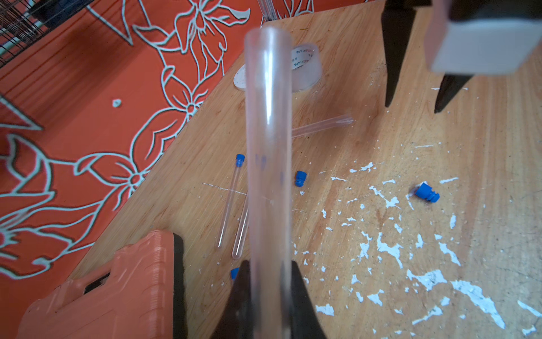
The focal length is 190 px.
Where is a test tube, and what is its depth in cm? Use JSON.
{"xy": [240, 158], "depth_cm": 36.0}
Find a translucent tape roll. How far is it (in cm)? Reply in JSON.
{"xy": [302, 71], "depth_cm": 38.1}
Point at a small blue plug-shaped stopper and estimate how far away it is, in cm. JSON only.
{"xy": [426, 193], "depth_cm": 21.7}
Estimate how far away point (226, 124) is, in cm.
45.3
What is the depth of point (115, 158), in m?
0.447
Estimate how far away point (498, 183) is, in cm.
20.6
